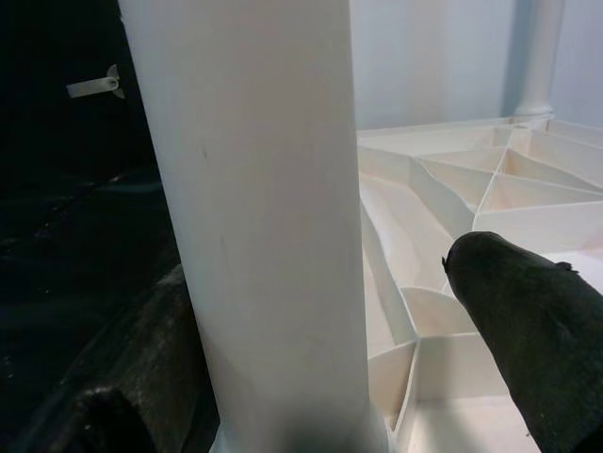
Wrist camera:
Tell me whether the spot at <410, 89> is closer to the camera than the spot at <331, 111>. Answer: No
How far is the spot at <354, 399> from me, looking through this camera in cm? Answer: About 7.7 cm
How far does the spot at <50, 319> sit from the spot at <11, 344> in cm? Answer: About 2.5 cm
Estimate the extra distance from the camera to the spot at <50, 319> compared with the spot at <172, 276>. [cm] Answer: About 16.8 cm
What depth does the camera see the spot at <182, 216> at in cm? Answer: About 6.5 cm
